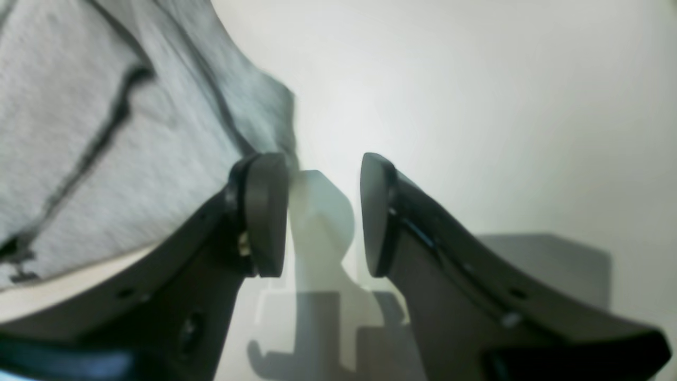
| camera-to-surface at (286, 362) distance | 13.9 centimeters |
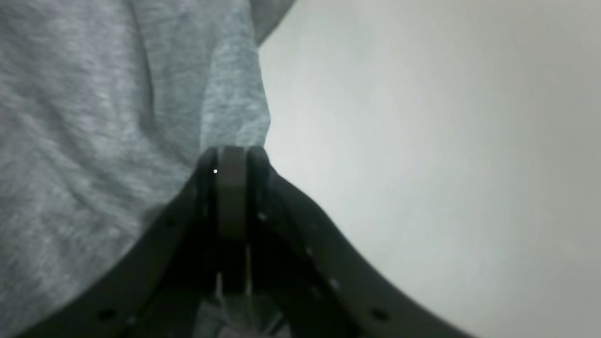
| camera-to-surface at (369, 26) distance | 16.4 centimeters |
